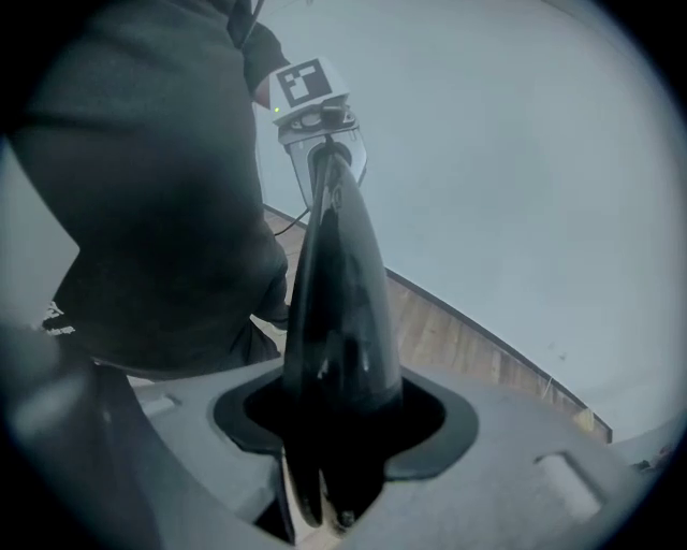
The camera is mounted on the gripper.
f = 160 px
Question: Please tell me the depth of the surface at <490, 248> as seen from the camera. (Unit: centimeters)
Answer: 74.0 cm

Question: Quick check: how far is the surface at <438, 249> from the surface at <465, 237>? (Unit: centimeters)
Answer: 18.7 cm

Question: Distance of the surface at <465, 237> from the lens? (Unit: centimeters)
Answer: 80.7 cm

